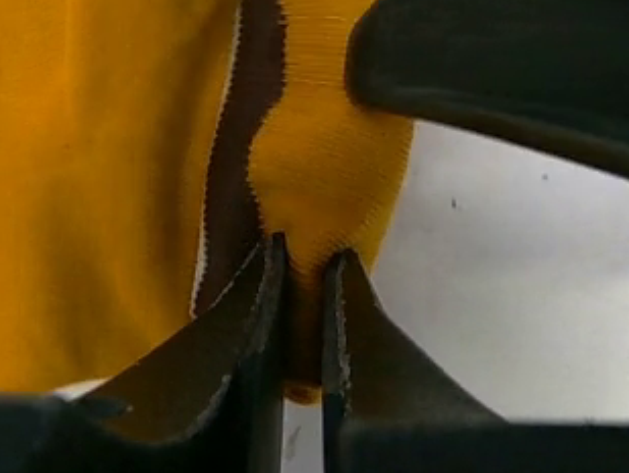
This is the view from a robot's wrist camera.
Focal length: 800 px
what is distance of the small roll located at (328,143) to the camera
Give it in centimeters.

13.6 centimeters

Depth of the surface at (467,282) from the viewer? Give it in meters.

0.182 meters

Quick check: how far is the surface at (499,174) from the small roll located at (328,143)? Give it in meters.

0.062 meters

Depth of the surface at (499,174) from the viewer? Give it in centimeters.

18.3 centimeters

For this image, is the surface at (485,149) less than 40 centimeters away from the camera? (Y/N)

Y

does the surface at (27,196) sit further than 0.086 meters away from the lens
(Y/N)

Y

